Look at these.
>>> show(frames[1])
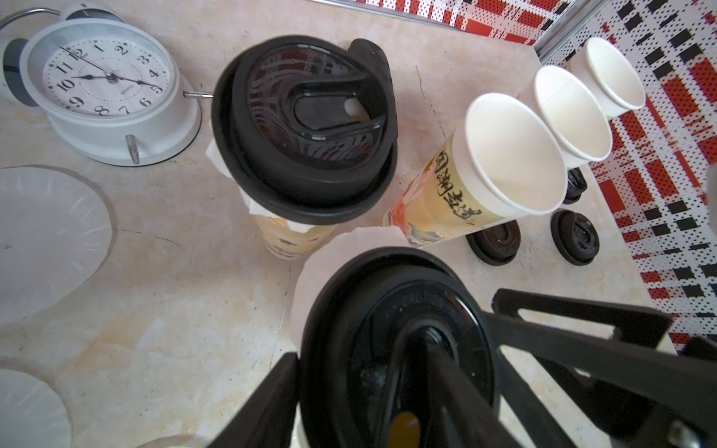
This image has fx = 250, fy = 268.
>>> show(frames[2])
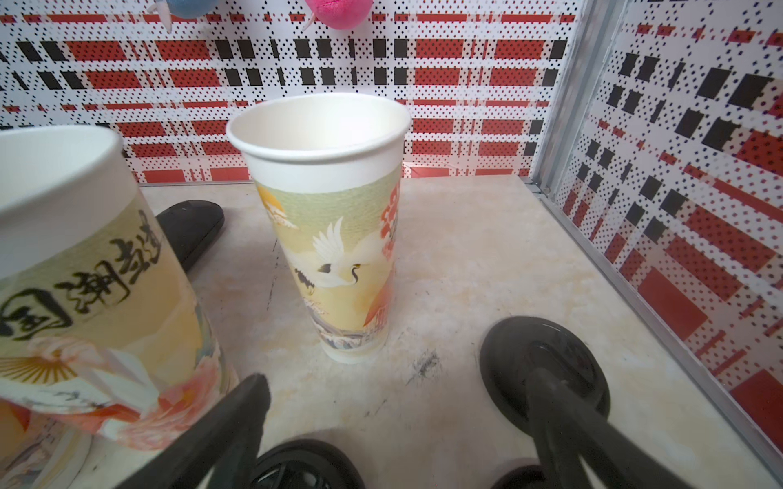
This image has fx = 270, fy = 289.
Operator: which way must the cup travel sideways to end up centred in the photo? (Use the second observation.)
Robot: right
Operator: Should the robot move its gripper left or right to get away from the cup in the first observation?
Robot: left
